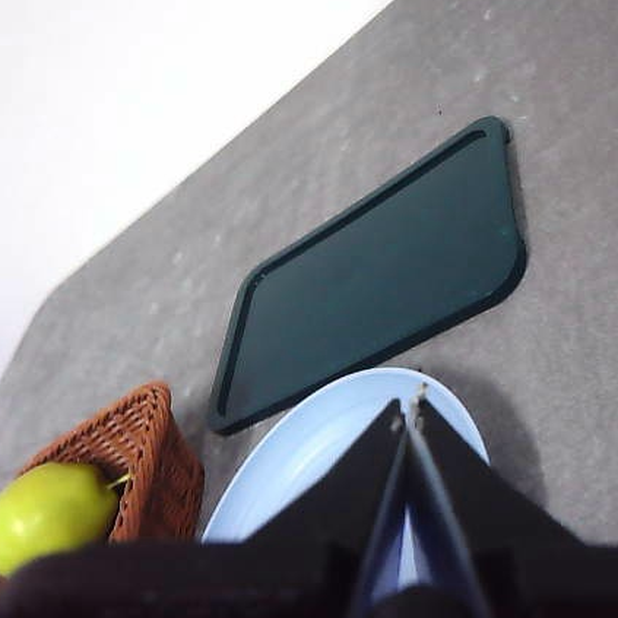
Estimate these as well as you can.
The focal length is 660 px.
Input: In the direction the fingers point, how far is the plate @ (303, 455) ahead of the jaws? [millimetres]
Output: 204 millimetres.
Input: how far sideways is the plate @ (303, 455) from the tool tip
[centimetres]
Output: 6.0 centimetres to the left to line up with the plate @ (303, 455).
